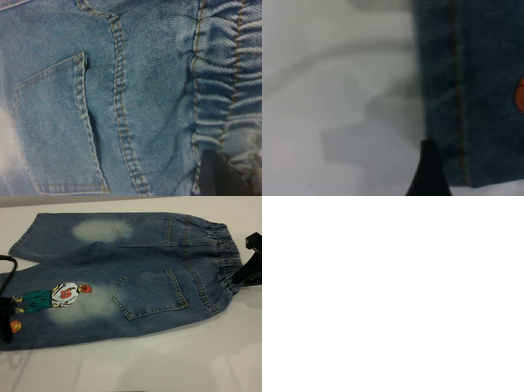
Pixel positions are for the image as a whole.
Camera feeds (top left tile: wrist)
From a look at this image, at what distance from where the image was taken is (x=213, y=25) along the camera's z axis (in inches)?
4.85

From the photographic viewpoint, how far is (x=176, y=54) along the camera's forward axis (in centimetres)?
13.5

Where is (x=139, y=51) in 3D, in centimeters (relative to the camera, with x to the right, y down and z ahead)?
(0.7, -3.0, 15.2)

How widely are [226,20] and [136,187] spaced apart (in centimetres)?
11.2

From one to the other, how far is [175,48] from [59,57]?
113 millimetres

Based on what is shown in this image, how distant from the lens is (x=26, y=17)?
0.216m

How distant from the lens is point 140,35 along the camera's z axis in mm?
153

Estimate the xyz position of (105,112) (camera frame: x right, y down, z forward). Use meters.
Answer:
(-0.016, 0.009, 0.171)

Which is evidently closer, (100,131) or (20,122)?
(100,131)

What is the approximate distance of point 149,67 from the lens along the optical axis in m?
0.147

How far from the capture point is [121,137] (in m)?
0.162

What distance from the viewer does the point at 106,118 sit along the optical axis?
0.562ft

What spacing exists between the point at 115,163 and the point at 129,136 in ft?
0.088

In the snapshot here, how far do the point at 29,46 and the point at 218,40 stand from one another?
6.94 inches

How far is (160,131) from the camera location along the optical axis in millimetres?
146

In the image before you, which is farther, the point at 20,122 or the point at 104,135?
the point at 20,122

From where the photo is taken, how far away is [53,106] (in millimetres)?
219

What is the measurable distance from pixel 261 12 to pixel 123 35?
83mm

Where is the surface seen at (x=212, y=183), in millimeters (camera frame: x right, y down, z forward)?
(32, 32, 95)

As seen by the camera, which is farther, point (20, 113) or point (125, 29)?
point (20, 113)

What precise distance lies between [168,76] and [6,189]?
25.4 centimetres
